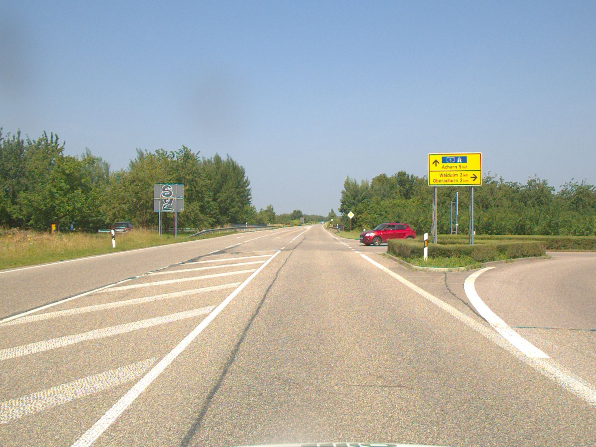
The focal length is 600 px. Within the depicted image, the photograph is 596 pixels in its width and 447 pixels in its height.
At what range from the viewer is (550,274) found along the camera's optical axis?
732 inches

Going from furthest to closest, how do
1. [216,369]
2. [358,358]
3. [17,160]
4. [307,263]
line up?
[17,160] → [307,263] → [358,358] → [216,369]

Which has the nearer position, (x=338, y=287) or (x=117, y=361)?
(x=117, y=361)

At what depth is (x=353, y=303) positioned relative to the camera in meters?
11.4

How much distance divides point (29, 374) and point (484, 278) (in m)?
13.3

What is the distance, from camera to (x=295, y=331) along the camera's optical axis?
8.47 meters

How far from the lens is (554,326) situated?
9.04m

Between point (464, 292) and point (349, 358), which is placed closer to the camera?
point (349, 358)

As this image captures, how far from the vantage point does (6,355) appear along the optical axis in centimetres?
692

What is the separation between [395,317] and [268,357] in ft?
11.3

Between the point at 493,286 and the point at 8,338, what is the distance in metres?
11.0

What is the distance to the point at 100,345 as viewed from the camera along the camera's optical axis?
7.63 meters

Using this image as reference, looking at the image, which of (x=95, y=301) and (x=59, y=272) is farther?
(x=59, y=272)

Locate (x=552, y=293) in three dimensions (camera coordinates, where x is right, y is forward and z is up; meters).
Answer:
(5.73, 13.37, -1.50)

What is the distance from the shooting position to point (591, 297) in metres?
12.8

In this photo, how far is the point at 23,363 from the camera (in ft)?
21.3

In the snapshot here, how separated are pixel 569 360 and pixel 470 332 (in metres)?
1.81

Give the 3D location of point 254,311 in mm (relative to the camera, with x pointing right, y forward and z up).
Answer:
(-746, 10443, -1447)

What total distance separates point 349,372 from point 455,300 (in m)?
6.31

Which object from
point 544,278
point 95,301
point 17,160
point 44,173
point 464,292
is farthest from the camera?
point 17,160

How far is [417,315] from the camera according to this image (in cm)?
997

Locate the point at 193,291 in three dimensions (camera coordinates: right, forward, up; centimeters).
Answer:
(-229, 1328, -142)

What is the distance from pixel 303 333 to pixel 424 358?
2019mm
